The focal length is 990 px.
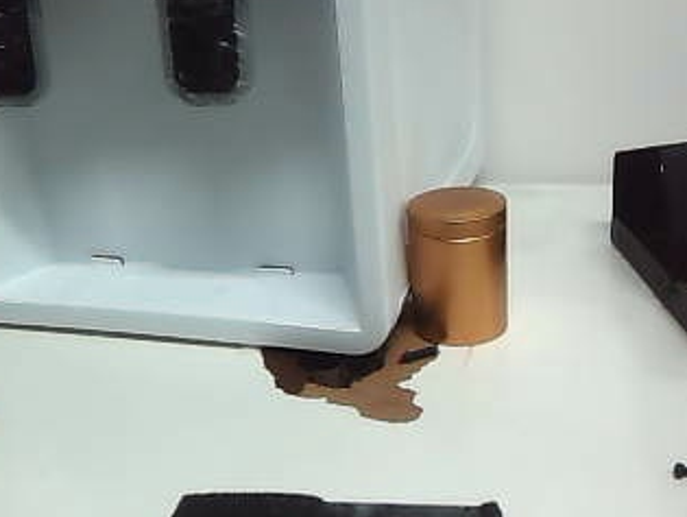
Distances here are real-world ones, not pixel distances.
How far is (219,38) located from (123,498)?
194 mm

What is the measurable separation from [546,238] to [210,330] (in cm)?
20.4

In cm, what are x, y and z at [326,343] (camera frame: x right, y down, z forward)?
(-0.8, 4.0, 46.7)

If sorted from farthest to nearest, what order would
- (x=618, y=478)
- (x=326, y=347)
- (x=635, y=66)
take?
(x=635, y=66), (x=326, y=347), (x=618, y=478)

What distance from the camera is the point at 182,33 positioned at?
418 millimetres

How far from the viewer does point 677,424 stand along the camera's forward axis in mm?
408

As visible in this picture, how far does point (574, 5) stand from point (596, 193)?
0.12 m

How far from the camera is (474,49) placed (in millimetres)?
628

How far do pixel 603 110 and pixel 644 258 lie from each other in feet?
0.56

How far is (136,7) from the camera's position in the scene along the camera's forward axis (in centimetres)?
46.2

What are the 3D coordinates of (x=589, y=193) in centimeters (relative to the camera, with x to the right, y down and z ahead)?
(15.0, -4.0, 62.5)

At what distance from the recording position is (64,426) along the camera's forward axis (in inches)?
17.13

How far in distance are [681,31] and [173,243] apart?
34.2 cm

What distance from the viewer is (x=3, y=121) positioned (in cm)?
51.4

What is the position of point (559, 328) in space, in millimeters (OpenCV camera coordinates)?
(103, 34, 483)

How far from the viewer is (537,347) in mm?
468

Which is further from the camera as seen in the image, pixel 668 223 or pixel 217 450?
pixel 668 223

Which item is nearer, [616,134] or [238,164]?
[238,164]

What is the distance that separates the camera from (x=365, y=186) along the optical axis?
0.43 meters

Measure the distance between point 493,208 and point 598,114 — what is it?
0.24 meters

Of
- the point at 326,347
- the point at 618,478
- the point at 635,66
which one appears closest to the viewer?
the point at 618,478

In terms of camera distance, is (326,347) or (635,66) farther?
(635,66)

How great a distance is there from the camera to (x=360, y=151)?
427mm
